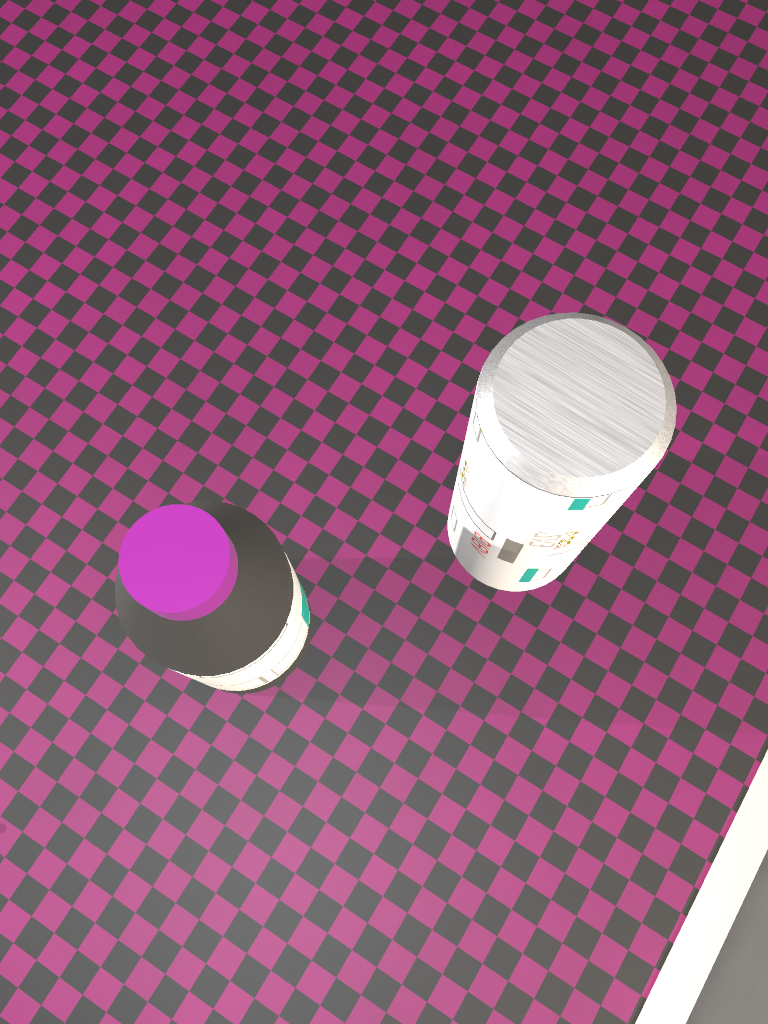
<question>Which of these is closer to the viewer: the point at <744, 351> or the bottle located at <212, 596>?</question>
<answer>bottle located at <212, 596></answer>
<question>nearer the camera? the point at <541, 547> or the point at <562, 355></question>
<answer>point at <562, 355></answer>
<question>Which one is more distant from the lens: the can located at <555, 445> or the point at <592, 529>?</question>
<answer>point at <592, 529></answer>
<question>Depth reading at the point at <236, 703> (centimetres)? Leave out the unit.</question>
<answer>33.7</answer>
